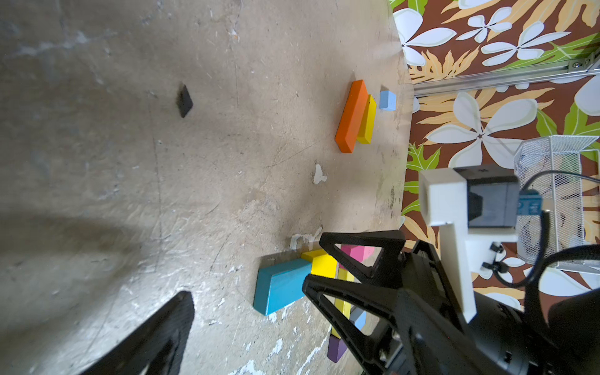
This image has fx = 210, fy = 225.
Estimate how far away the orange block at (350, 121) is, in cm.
27.3
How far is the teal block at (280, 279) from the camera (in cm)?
17.0
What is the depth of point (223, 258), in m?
0.14
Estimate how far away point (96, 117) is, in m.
0.09
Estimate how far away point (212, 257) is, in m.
0.13
